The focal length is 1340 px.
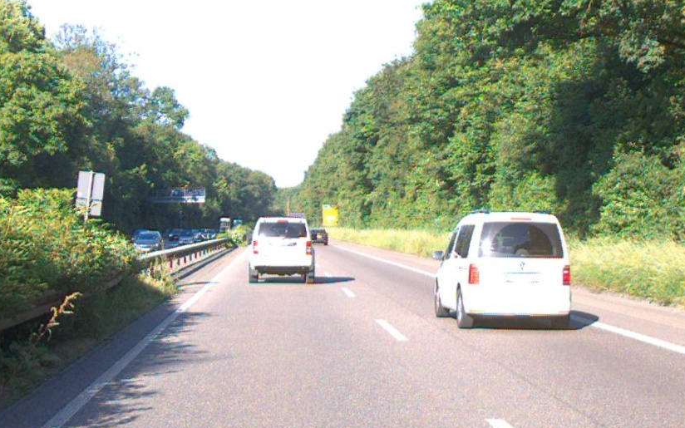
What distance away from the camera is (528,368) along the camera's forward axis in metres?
14.6

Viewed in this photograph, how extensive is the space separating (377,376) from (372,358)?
1.73 metres

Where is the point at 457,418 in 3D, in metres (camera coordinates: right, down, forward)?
(0.92, 1.56, 10.79)

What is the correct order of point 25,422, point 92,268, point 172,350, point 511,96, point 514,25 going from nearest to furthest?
point 25,422 → point 172,350 → point 92,268 → point 514,25 → point 511,96

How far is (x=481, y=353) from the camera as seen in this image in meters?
16.4

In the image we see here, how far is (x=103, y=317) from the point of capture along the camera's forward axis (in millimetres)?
18245

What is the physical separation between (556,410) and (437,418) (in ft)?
3.77

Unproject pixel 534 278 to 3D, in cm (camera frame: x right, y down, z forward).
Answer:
(282, 91, 1979)

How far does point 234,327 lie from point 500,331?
3.93 metres

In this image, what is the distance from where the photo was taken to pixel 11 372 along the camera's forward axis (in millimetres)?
13076

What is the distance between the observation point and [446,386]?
42.3 feet

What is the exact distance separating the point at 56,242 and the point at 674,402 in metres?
8.26

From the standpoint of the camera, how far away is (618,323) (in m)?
21.6

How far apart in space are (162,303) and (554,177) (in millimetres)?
33453

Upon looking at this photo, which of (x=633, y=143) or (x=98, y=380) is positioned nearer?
(x=98, y=380)

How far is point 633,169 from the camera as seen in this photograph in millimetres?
43533

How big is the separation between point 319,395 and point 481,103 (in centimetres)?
5786

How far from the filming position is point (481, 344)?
688 inches

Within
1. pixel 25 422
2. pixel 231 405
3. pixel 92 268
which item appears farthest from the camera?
pixel 92 268

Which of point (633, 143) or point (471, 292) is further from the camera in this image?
point (633, 143)

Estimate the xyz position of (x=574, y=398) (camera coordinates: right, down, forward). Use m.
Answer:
(2.08, 1.59, 12.12)

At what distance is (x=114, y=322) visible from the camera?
20.1 meters

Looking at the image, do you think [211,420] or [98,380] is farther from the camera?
[98,380]
